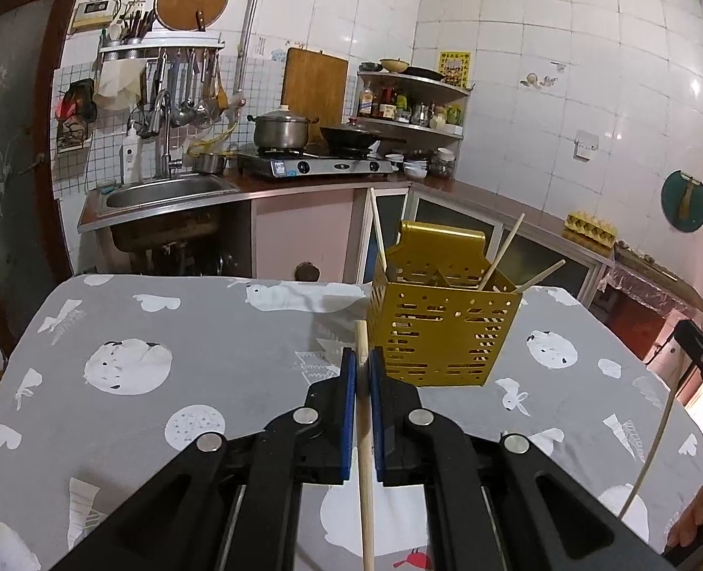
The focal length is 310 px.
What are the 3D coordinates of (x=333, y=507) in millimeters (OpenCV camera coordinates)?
(-16, 179, 202)

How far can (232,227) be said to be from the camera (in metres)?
1.146

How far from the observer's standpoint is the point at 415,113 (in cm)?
170.5

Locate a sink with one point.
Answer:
[161, 194]

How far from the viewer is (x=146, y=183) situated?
3.378ft

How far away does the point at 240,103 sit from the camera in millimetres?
1222

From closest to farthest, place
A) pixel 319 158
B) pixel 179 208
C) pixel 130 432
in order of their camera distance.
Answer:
pixel 130 432, pixel 179 208, pixel 319 158

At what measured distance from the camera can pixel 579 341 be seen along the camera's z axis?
17.32 inches

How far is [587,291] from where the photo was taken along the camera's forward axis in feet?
3.370

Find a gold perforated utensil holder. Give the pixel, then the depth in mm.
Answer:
[439,336], 303 mm

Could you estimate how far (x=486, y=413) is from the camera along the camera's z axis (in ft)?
0.996

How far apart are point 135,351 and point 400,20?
247.1 cm

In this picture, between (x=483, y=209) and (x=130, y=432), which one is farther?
(x=483, y=209)

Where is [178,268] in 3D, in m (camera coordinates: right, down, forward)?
(-0.729, -0.070, 1.157)

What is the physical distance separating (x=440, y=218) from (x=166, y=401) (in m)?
1.490

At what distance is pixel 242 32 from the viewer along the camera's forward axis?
3.503 feet

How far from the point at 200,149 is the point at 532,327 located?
1447 millimetres

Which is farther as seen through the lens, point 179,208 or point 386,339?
point 179,208

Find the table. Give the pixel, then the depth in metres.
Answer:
[162,323], 0.355 metres

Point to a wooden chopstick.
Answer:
[365, 463]

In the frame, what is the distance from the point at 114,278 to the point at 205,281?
0.176 metres
